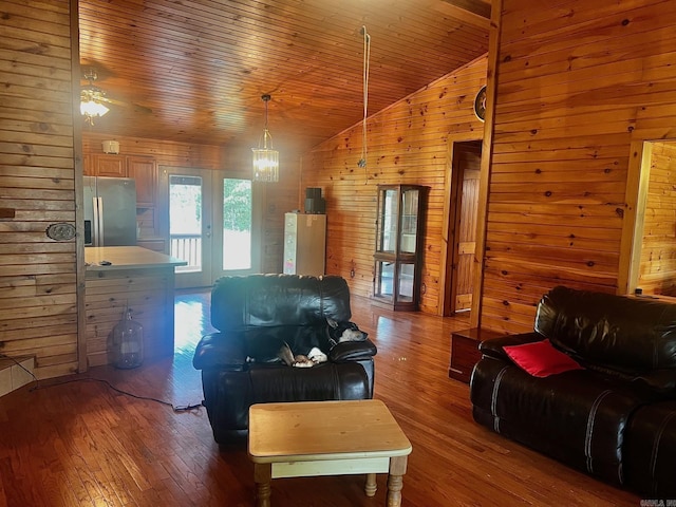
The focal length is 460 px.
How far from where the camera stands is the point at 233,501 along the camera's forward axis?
7.01 ft

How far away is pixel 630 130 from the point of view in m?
3.08

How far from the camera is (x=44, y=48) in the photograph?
3.22 metres

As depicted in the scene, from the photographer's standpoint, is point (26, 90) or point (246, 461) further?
point (26, 90)

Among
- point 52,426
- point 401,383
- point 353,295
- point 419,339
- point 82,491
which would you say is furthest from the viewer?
point 353,295

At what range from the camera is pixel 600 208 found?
3.25 meters

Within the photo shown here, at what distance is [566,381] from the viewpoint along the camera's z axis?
2566mm

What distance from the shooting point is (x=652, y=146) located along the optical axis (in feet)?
10.2

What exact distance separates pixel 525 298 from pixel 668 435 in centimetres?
163

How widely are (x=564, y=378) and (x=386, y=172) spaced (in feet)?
14.8

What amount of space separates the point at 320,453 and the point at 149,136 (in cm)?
618

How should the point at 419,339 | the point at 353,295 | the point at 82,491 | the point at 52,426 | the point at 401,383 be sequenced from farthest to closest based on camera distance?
the point at 353,295
the point at 419,339
the point at 401,383
the point at 52,426
the point at 82,491

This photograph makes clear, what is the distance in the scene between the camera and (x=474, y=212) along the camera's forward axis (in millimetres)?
6160

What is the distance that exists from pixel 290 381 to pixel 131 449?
0.95 meters

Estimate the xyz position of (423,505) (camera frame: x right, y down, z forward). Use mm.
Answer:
(400, 1185, 2166)

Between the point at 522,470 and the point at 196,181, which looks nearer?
the point at 522,470

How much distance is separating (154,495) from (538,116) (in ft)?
11.6

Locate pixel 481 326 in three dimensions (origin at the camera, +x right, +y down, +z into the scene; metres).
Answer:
(1.25, 0.64, 4.02)

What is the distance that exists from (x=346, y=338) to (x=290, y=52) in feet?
10.4

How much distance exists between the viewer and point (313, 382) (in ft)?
8.55

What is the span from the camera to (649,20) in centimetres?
296

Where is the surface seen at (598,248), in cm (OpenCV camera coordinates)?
(184, -3, 326)

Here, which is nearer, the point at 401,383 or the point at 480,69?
the point at 401,383
